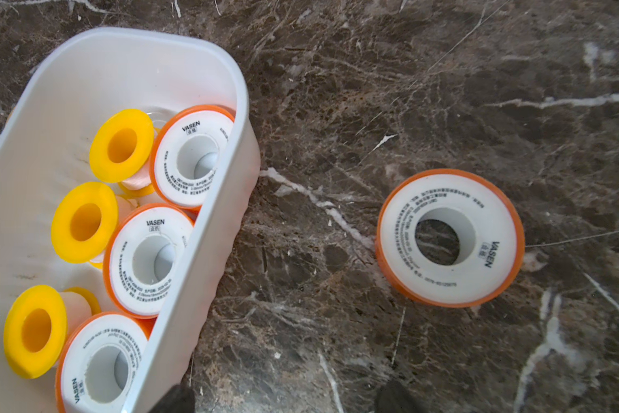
Query: which direction does the sealing tape spool near (x=452, y=196) have to move sideways to be centered in the pic?
Result: left
Query: Down or up — which way should the gripper shift in the frame to approach the sealing tape spool near (x=452, y=196)?
Result: up
Query: The sealing tape spool near (x=452, y=196) stays where it is. Does the yellow spool near (x=47, y=313) need to be moved left or right to reach it?
Result: right
Query: Which is it in the photo: is the sealing tape spool near (x=452, y=196) up or down from the yellow spool near (x=47, y=313)?
Result: up
